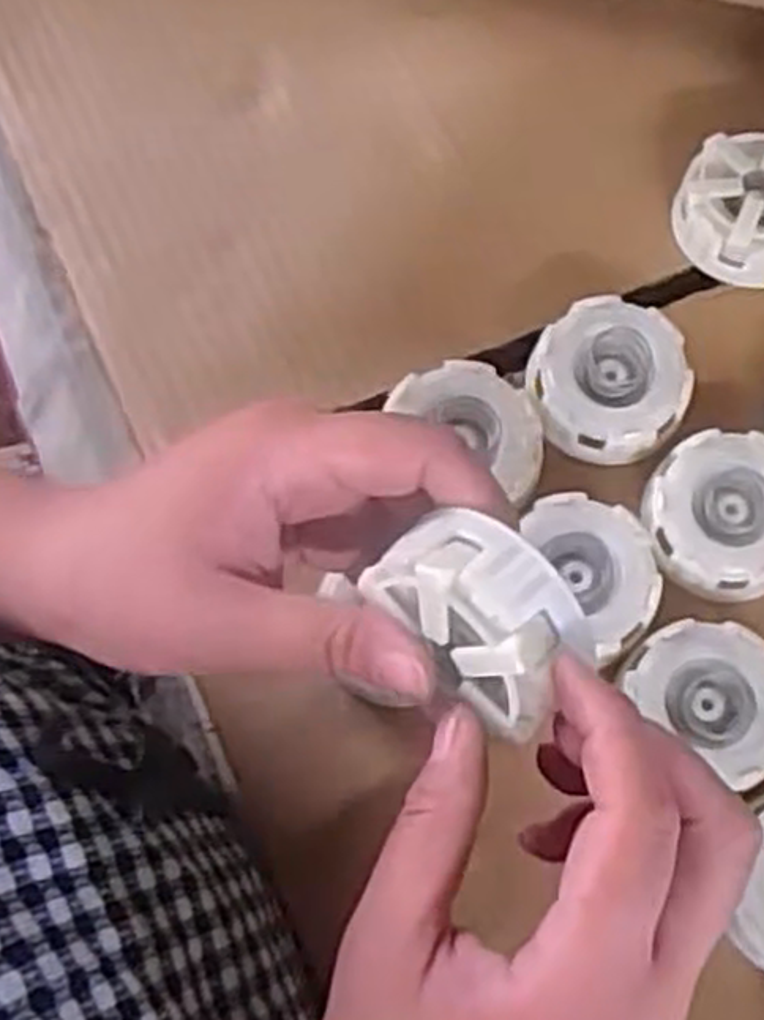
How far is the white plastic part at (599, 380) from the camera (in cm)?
43.1
